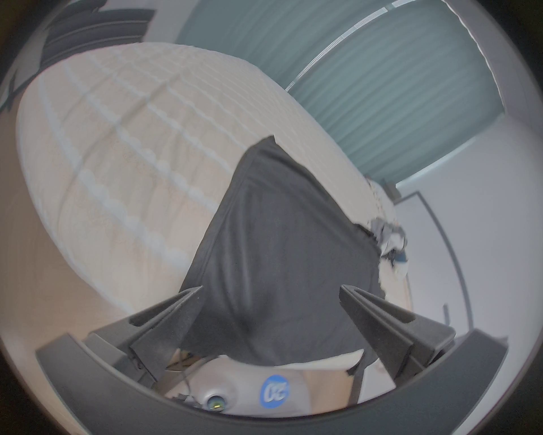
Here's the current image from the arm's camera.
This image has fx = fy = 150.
[request] What margin of depth does the surface at (309, 241) have over the surface at (228, 256)?
[A] 11mm [B] 48mm [C] 103mm [D] 23mm
[reply] C
[request] How far is the surface at (402, 205) from me, looking through this camera?
[A] 4909mm [B] 1254mm [C] 634mm [D] 2481mm
[reply] B
[request] If I'm looking through this camera, how far away is the surface at (392, 150)?
[A] 775mm [B] 471mm [C] 1274mm [D] 2094mm
[reply] C
[request] What's the z-distance of the surface at (231, 263) from the camera?
[A] 34mm [B] 73mm [C] 16mm [D] 158mm
[reply] D
